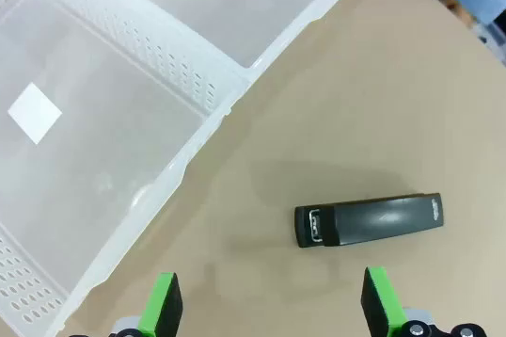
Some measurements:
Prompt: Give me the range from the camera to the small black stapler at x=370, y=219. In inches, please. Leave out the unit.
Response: 8.7

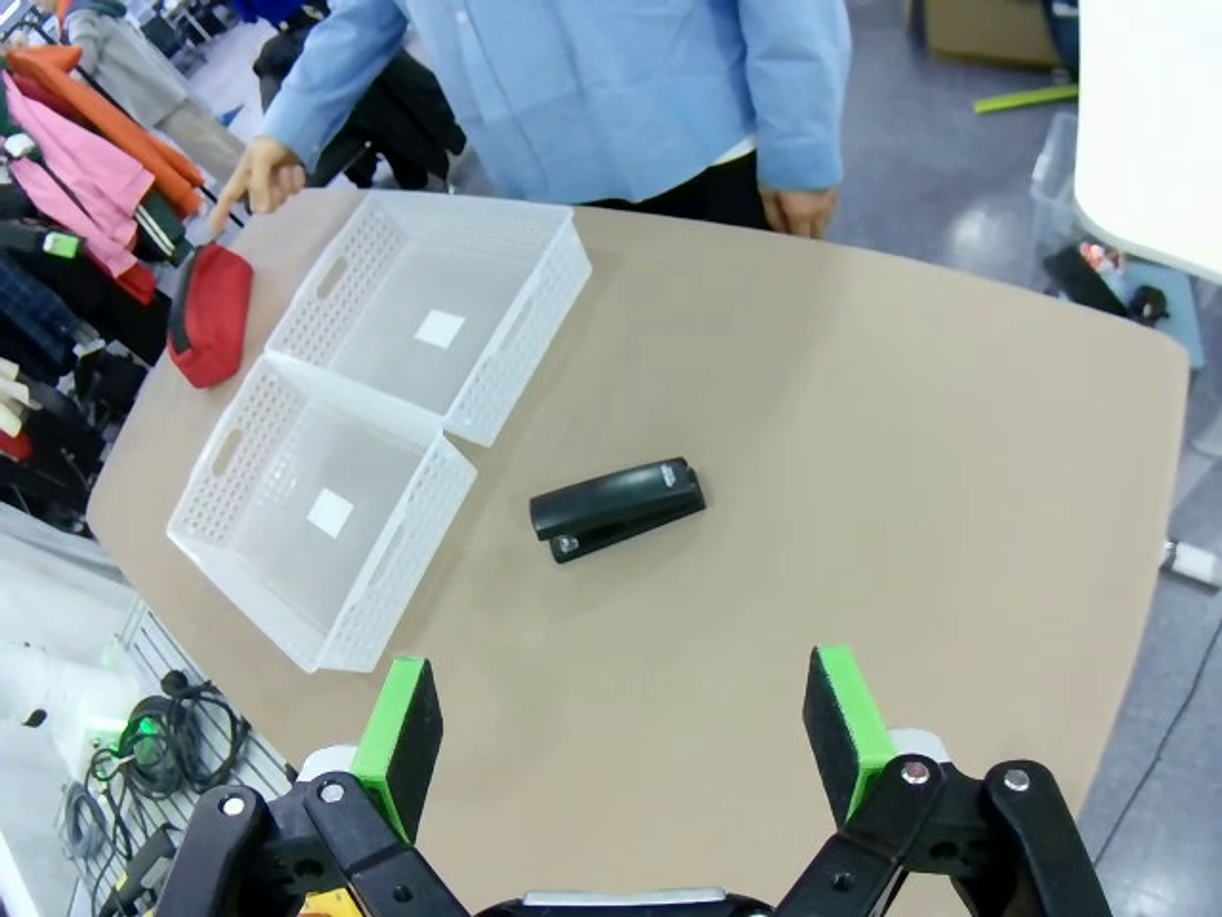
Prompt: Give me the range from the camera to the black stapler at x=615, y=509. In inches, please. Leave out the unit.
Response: 18.3

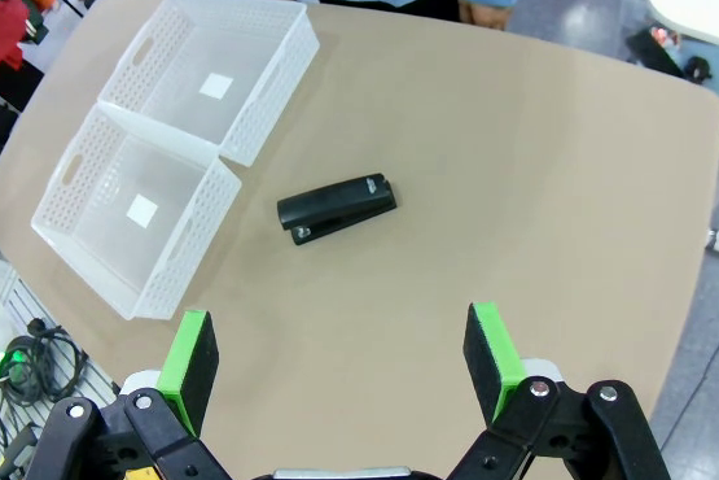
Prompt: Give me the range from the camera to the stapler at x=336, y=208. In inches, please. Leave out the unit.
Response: 18.2

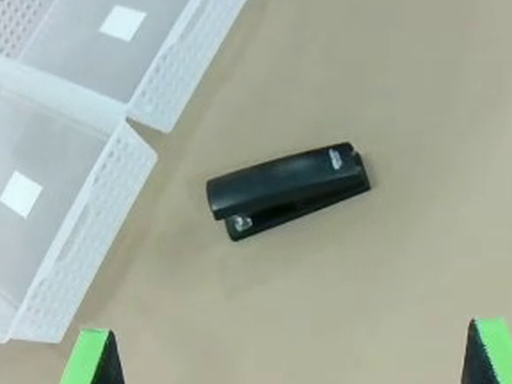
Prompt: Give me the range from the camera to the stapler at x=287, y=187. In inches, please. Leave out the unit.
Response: 18.3

